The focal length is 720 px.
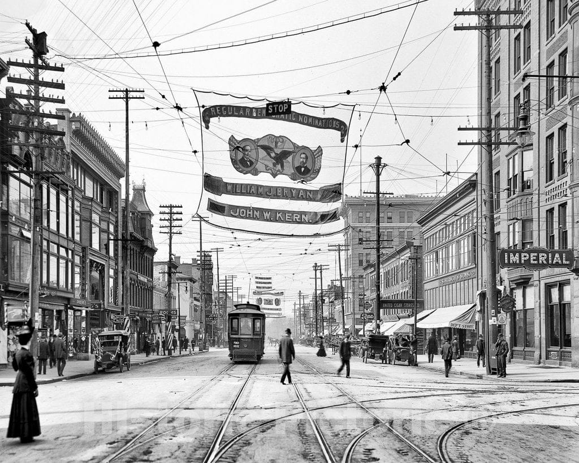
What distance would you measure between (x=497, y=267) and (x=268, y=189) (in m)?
30.4

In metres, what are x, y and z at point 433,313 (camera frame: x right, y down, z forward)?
(10.79, 6.14, 53.72)

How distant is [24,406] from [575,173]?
26388mm

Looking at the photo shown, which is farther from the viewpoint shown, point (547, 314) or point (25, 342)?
point (547, 314)

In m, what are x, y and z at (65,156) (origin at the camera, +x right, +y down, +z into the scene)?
(-14.39, -4.81, 46.16)

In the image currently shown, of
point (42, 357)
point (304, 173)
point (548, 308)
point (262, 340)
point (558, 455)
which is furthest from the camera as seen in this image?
point (262, 340)

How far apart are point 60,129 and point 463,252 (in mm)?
28580

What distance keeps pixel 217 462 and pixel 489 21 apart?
74.4 feet

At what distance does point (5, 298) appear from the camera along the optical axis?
113 feet

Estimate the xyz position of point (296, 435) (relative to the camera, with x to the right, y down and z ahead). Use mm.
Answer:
(115, 3337, 11742)

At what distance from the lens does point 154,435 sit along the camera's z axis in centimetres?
1173

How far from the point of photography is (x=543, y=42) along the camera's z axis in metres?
35.1

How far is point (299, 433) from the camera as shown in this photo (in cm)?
1200

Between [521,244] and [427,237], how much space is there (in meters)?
25.8

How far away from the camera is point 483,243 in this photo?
44.4m

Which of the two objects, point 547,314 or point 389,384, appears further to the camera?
point 547,314

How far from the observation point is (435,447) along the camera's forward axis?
35.3 ft

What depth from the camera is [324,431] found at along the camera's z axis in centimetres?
1223

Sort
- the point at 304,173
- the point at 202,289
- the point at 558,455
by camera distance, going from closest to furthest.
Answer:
the point at 558,455 → the point at 304,173 → the point at 202,289

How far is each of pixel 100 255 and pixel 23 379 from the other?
4696 centimetres

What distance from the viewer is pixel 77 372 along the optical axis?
31.0 m

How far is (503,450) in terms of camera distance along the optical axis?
10.6 metres
